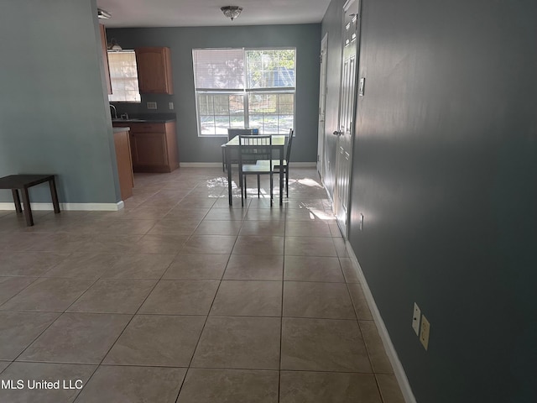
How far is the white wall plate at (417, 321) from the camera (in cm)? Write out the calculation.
Edges: (418, 305), (415, 333)
Real size ≈ 11.4 cm
Apparent size = sqrt((418 - 415)^2 + (333 - 305)^2) = 28 px
Focal length ≈ 360 px
Depth = focal length * real size / apparent size = 360 * 11.4 / 28 = 146.6 cm
